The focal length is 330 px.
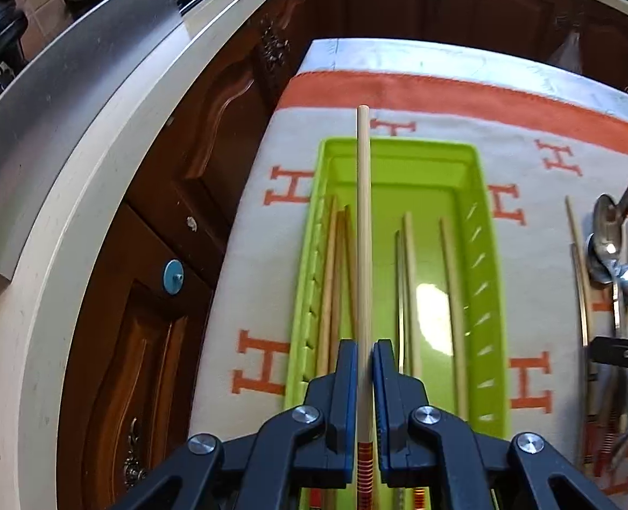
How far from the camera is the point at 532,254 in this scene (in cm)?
21.8

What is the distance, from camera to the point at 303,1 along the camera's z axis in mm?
630

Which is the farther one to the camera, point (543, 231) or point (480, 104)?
point (480, 104)

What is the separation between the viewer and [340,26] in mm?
796

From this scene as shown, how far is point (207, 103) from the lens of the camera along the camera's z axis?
36.9 cm

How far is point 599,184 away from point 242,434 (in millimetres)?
392

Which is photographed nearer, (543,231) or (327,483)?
(327,483)

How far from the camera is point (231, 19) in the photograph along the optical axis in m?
0.331

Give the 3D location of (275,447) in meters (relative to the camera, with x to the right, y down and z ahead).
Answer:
(-0.010, 0.043, 0.066)

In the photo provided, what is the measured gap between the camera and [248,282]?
24.3cm

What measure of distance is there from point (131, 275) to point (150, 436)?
17.1 cm

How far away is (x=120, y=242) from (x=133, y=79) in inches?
6.24

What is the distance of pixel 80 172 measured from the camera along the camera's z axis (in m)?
0.199

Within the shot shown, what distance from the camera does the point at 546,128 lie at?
279 mm

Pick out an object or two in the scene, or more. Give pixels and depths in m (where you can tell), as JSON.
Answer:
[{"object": "green tray", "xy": [489, 279], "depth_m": 0.179}, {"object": "white counter", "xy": [90, 171], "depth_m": 0.196}, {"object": "cream chopstick", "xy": [362, 247]}]

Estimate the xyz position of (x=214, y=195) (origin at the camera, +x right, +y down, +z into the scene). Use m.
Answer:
(-0.132, -0.078, 0.417)

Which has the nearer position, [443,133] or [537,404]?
[537,404]

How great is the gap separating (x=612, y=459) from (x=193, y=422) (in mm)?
310
